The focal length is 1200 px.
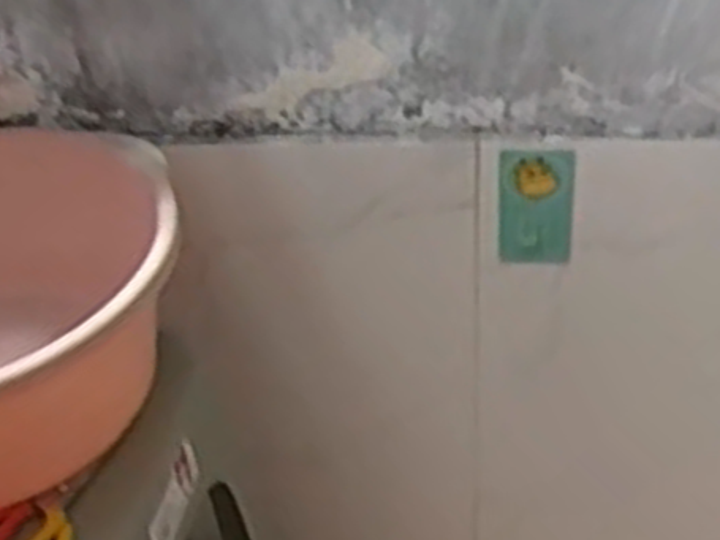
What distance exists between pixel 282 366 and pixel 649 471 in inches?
14.21

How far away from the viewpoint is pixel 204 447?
1233 millimetres

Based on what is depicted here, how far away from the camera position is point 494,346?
1.10m

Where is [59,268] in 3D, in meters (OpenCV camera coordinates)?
(-0.254, -0.002, 0.995)

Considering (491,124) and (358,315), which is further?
(358,315)

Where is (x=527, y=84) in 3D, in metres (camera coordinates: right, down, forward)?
(0.127, -0.141, 0.932)

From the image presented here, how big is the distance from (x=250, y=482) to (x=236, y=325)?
25.1cm

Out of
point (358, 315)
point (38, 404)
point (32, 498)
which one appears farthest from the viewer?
point (358, 315)

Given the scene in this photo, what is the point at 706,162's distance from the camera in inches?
37.00

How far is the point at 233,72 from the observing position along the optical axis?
95.3 cm

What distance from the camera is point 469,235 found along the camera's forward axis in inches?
40.02

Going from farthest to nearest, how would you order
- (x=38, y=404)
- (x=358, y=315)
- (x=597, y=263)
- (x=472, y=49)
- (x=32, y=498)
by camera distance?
(x=358, y=315) > (x=597, y=263) > (x=472, y=49) > (x=32, y=498) > (x=38, y=404)

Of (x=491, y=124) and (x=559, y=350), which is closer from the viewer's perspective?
(x=491, y=124)

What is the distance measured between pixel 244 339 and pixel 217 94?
26.3 cm

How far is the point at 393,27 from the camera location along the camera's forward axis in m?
0.91

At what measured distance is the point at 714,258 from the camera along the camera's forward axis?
1.00 metres

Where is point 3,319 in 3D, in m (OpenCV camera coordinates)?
(-0.299, 0.041, 0.985)

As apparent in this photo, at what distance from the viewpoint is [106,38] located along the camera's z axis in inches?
36.41

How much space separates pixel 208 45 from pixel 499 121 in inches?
9.35

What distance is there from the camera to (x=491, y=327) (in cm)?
108.9

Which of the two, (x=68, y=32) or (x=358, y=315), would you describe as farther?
(x=358, y=315)

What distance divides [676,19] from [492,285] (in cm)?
28.0

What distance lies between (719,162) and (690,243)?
81 mm
